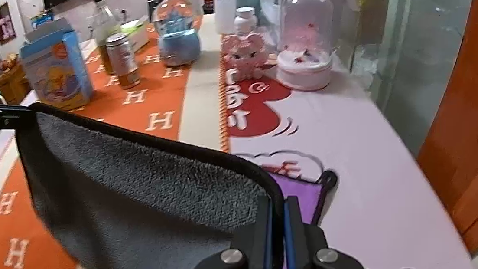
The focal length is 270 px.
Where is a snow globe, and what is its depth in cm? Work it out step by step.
Pixel: (305, 42)
Opposite edges: (279, 39), (332, 41)
Size in the image = √((332 − 279)² + (41 − 39)²) = 53 px
Real size ≈ 9.6 cm
Distance from the camera = focal length × real size ÷ size in the image = 270 × 9.6 ÷ 53 = 48.9 cm
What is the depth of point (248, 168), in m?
0.132
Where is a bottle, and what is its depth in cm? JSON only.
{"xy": [105, 24], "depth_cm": 47.9}
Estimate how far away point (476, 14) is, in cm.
22.1
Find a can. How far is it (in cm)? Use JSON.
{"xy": [120, 51], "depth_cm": 44.4}
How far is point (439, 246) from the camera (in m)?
0.246
